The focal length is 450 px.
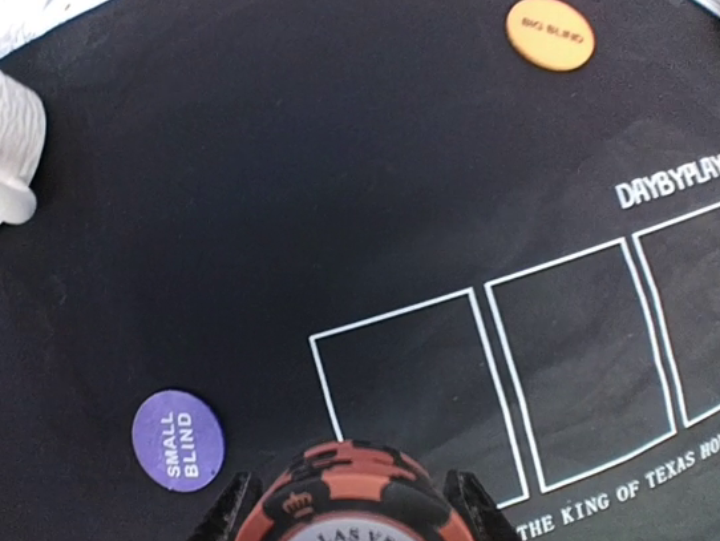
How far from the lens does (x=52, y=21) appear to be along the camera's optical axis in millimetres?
242

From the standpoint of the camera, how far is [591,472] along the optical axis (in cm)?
16.7

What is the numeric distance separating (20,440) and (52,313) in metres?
0.08

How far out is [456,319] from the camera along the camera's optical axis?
184 millimetres

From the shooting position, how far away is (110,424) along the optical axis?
0.614 feet

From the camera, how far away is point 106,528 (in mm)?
178

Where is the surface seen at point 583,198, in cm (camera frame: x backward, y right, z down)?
(-18.8, 10.2, -3.2)

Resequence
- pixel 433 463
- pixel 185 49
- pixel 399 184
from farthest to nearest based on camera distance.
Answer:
pixel 185 49 → pixel 399 184 → pixel 433 463

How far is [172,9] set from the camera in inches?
8.99

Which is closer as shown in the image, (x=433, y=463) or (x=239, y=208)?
(x=433, y=463)

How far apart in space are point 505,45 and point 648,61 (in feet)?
0.28

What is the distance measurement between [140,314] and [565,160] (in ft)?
0.69

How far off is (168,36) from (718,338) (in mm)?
335

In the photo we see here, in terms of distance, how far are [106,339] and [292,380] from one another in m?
0.10

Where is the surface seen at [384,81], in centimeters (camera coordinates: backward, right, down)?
(-20.6, 1.2, -9.1)

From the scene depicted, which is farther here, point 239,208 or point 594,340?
point 239,208

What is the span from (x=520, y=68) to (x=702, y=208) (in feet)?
0.38

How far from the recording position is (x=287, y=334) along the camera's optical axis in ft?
0.62

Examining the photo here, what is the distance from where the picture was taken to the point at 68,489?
0.599 feet

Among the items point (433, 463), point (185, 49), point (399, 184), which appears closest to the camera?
point (433, 463)

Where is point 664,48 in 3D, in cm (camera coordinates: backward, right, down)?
(-19.8, 17.6, -12.6)

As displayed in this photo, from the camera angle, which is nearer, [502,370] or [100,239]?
[502,370]

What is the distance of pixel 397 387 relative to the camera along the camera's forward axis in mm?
181
